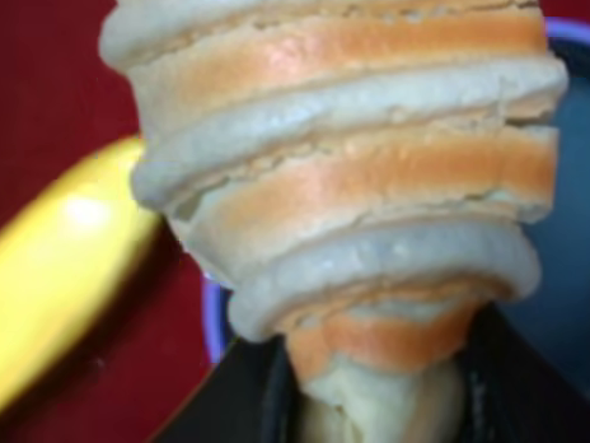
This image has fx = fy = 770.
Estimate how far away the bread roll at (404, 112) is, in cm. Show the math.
Actual size ≈ 5.2 cm
Opposite edges: (140, 164), (566, 81)
Size in pixels = √((566 − 140)² + (164 − 81)²) = 434 px
Depth = focal length × actual size / size in pixels = 770 × 5.2 / 434 = 9.2 cm
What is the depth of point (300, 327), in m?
0.09
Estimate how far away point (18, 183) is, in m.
0.22
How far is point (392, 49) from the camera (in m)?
0.09
